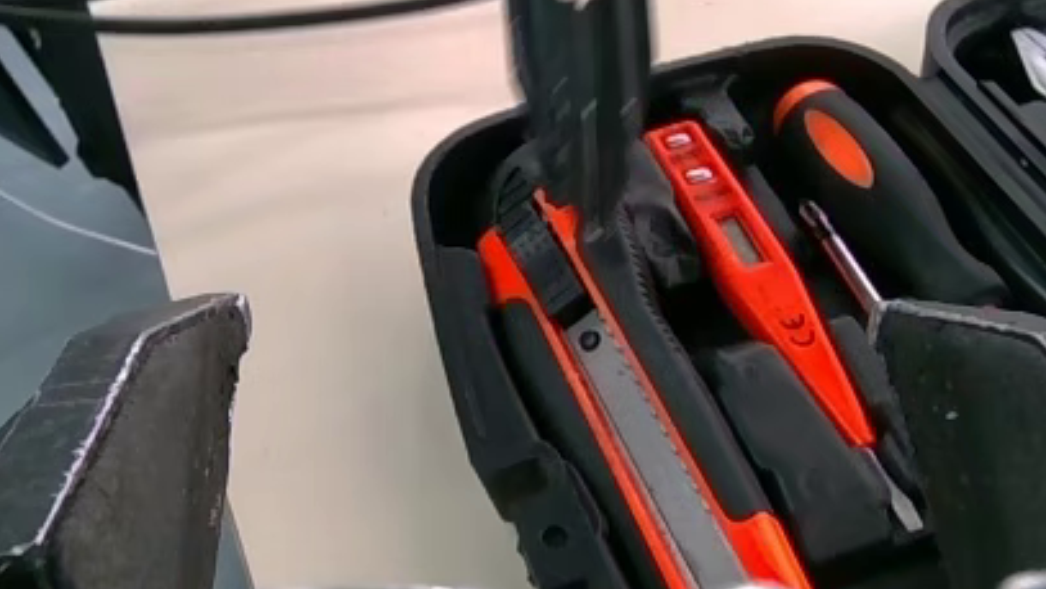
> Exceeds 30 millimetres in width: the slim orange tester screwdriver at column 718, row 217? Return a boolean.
False
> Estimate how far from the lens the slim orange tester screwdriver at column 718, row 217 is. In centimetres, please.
25.5 centimetres
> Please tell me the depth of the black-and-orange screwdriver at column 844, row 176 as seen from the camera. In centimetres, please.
25.6 centimetres
